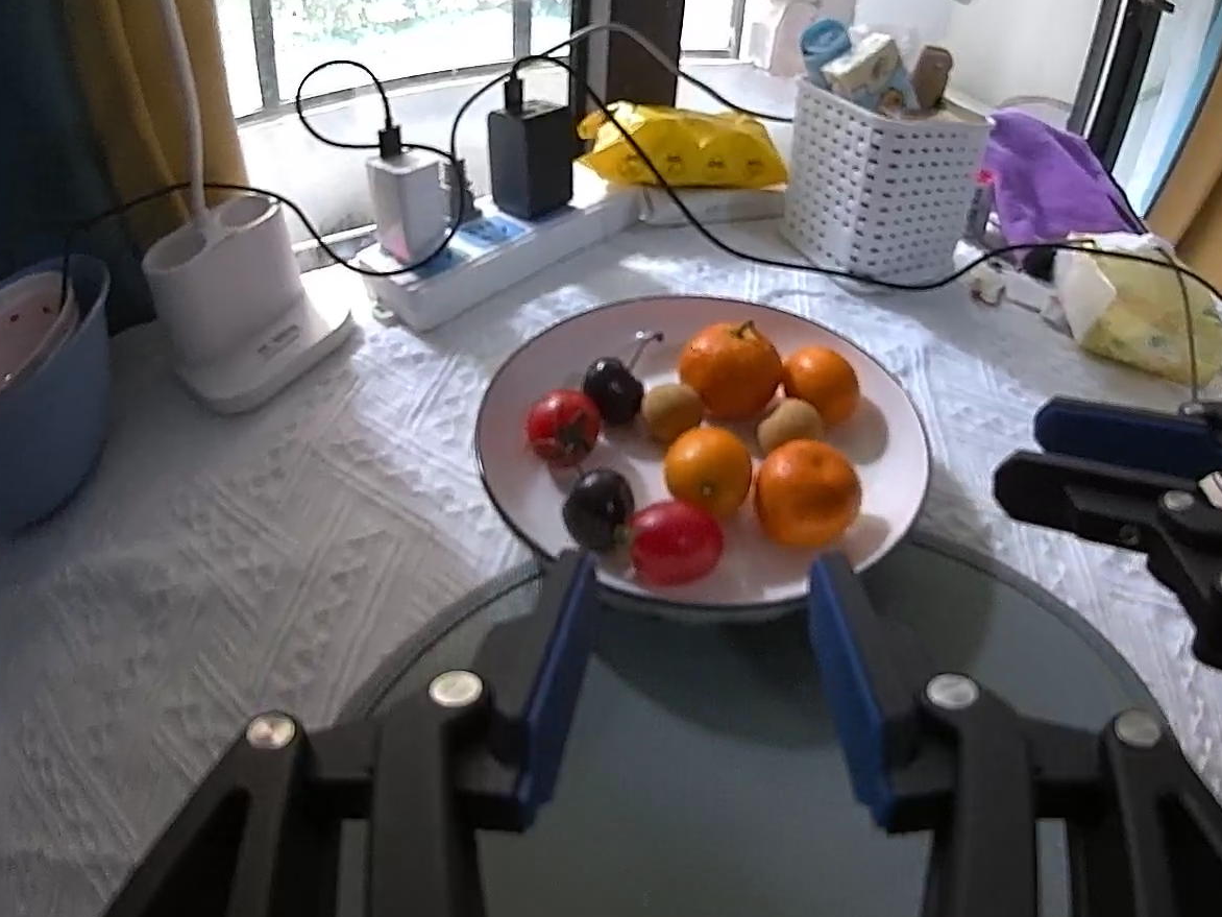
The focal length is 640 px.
Which has the narrower real-world width, the white basket at <878, 201> or the tomato at <676, 540>?
The tomato.
how far and which way, in camera directions (left/right, up/down, forward/back), is the kiwi at <791, 418> from the white basket at <878, 201>? Report lengths in metres.
Left 0.066 metres, down 0.122 metres, back 0.088 metres.
Left or right: which way does the white basket at <878, 201> travel to reach the tomato at <676, 540> in this shot?
Left.
In the wrist camera image, does the white basket at <878, 201> need to be moved right or left to be at the white plate at <571, 343>?
Left.
Suppose the tomato at <676, 540> doesn't move. Would the white basket at <878, 201> have to travel farther from the camera or closer to the camera to reach it?
Closer.
